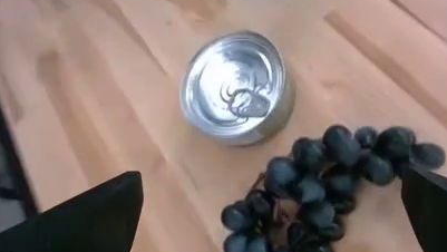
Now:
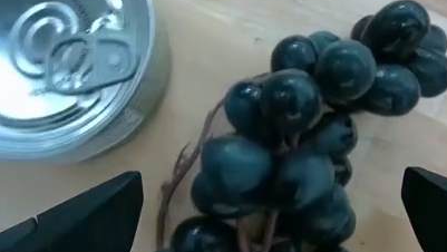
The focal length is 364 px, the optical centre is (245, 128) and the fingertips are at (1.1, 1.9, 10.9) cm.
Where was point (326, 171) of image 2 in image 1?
[319, 191]
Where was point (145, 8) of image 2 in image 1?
[278, 88]
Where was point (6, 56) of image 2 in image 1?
[218, 88]
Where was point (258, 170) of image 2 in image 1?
[289, 178]
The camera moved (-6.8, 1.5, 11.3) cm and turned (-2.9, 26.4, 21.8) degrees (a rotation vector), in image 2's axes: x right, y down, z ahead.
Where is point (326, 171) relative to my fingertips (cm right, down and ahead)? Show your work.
Match in image 1: (319, 191)
Lens distortion: small
With the camera's turn undone = (319, 191) rotated by (2.9, -26.4, -21.8) degrees = (167, 173)
Shift in x = 167 - 326 = -159 px
Pixels from centre = 167 - 245 = -78 px
Depth = (focal length × move right - pixels from centre × move ahead) / shift = (364 × (-6.8) - (-78) × 11.3) / (-159) = (-2475.2 - (-881.4)) / (-159) = -1593.8 / (-159) = 10.0 cm
Right of the camera = (x - centre x) × depth / focal length = (326 - 245) × 10.0 / 364 = 2.2 cm
Down from the camera = (y - centre y) × depth / focal length = (171 - 128) × 10.0 / 364 = 1.2 cm
Offset = (right, down, depth) - fingertips = (2.2, 1.2, 10.0) - (1.1, 1.9, 10.9) = (1.1, -0.7, -0.9) cm
If I closed now, would that point be between the fingertips? yes
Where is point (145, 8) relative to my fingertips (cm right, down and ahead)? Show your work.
Match in image 1: (278, 88)
Lens distortion: small
With the camera's turn undone = (278, 88) rotated by (2.9, -26.4, -21.8) degrees = (84, 89)
Shift in y = 89 - 8 = 81 px
Pixels from centre = 89 - 128 = -39 px
Depth = (focal length × move down - pixels from centre × move ahead) / shift = (364 × 1.5 - (-39) × 11.3) / 81 = (546 - (-440.7)) / 81 = 986.7 / 81 = 12.2 cm
Right of the camera = (x - centre x) × depth / focal length = (145 - 245) × 12.2 / 364 = -3.4 cm
Down from the camera = (y - centre y) × depth / focal length = (8 - 128) × 12.2 / 364 = -4.0 cm
Offset = (right, down, depth) - fingertips = (-3.4, -4.0, 12.2) - (1.1, 1.9, 10.9) = (-4.5, -5.9, 1.3) cm
If I closed now, would that point be between the fingertips? no
